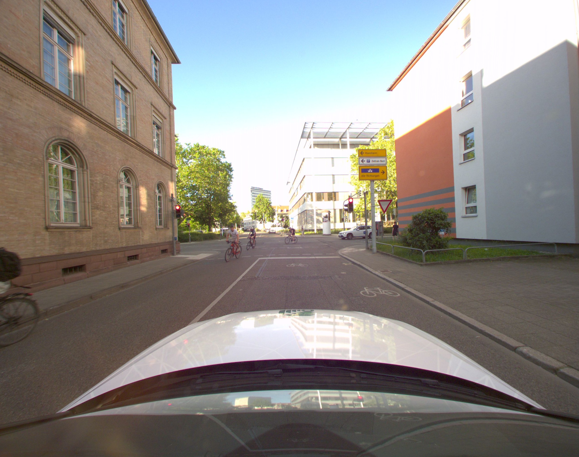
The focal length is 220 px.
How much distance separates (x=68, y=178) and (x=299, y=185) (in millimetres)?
51893

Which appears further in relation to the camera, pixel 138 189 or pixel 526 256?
pixel 138 189

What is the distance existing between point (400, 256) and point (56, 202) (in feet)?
41.2

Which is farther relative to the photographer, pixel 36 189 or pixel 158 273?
pixel 158 273

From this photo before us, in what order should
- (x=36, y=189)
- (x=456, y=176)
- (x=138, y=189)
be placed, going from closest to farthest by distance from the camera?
(x=36, y=189) < (x=138, y=189) < (x=456, y=176)

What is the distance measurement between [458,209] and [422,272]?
7327mm

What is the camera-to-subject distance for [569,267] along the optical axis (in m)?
5.93

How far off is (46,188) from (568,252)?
16.9 meters

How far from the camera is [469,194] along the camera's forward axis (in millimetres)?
11371

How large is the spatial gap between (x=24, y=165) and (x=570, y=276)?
46.2 feet

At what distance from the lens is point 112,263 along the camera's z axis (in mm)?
8818

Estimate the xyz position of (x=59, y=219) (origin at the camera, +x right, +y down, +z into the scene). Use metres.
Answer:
(-7.66, -0.26, 7.08)

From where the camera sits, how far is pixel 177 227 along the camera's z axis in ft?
49.4

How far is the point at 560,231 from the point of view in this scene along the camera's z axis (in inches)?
297

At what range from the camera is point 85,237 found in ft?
25.2

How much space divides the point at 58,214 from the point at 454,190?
17.1 meters

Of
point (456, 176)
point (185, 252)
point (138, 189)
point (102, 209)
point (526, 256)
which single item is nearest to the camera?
point (526, 256)

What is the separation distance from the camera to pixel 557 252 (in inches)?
305

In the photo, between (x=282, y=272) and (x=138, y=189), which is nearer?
(x=282, y=272)

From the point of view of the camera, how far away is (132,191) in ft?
35.1

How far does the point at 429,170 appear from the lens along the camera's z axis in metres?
13.6

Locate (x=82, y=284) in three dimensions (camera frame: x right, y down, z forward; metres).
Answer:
(-6.48, 1.74, 6.64)

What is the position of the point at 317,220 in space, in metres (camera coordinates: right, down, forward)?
(5.25, -1.54, 47.39)
